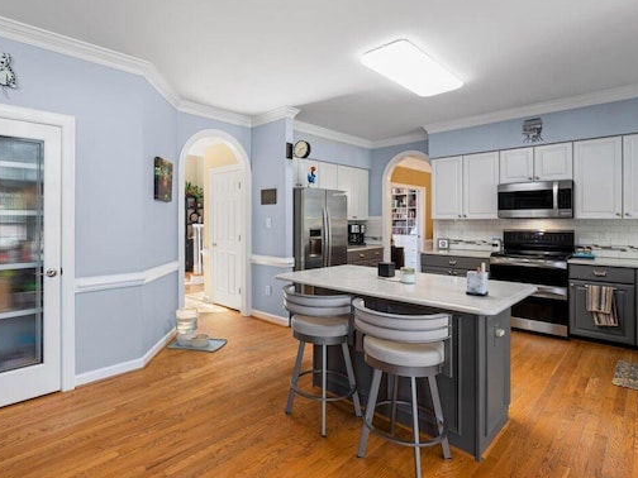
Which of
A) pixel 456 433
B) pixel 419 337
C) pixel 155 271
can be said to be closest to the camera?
pixel 419 337

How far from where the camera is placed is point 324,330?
2.37 meters

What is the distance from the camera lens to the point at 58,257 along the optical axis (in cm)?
275

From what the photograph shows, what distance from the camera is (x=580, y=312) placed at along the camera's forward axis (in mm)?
4322

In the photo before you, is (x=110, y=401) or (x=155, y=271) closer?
(x=110, y=401)

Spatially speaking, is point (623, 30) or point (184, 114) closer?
point (623, 30)

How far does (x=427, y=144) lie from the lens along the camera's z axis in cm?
598

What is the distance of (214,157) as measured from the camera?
567cm

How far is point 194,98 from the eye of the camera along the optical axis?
411 centimetres

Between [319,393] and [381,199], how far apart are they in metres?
4.10

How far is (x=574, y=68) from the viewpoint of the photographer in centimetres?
361

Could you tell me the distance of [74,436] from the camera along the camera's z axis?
7.32 ft

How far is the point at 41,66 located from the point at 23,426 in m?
2.51

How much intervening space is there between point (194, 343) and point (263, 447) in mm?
1879

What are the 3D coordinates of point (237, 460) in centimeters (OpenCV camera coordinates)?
(-46, 124, 209)

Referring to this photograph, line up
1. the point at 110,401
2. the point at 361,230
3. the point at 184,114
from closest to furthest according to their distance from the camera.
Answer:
the point at 110,401
the point at 184,114
the point at 361,230

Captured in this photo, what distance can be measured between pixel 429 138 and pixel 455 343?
13.2 ft

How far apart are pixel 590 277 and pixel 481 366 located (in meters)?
2.88

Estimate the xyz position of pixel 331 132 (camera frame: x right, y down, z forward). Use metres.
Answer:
(0.16, -1.60, 5.70)

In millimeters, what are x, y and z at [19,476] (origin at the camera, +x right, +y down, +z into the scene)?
(-1566, 1241, 1870)

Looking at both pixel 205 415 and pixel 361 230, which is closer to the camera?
pixel 205 415

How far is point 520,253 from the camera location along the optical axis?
4.92m

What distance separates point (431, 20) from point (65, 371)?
12.1 ft
